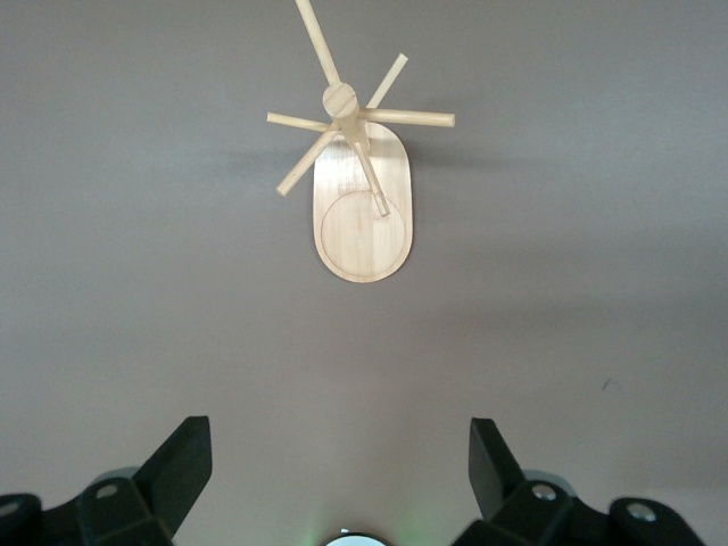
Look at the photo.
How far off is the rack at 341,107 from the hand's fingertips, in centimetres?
26.1 centimetres
